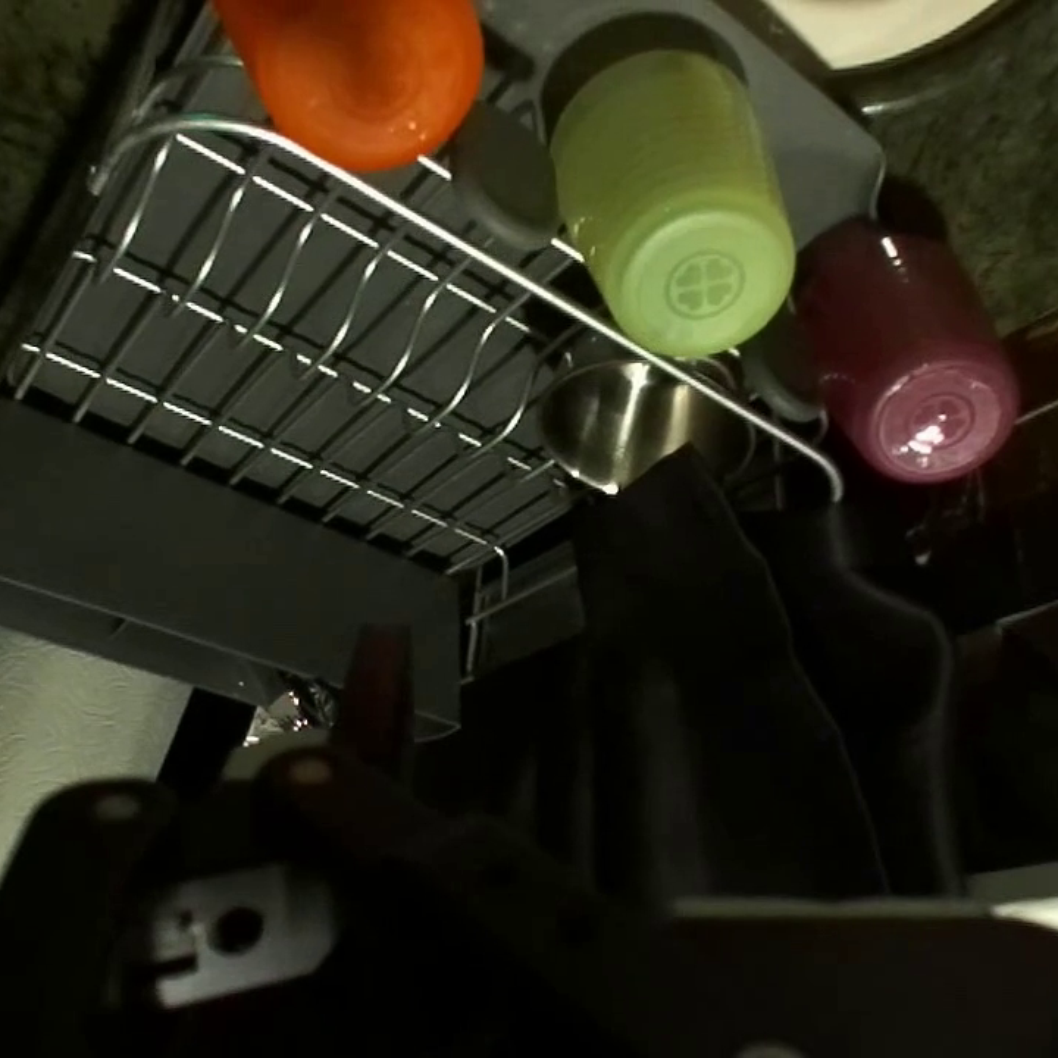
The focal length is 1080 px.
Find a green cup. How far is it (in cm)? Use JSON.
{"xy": [678, 225], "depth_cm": 31.0}
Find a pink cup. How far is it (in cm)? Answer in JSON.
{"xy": [919, 391], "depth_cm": 37.8}
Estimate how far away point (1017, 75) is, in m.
0.412
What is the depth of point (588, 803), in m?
0.542
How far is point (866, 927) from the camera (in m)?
0.092
